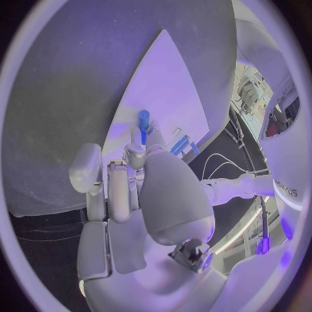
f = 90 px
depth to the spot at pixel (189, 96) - 13 cm
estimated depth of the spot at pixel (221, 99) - 20 cm
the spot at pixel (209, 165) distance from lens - 68 cm
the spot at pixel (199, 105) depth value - 16 cm
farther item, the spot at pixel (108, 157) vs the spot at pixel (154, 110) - The spot at pixel (108, 157)
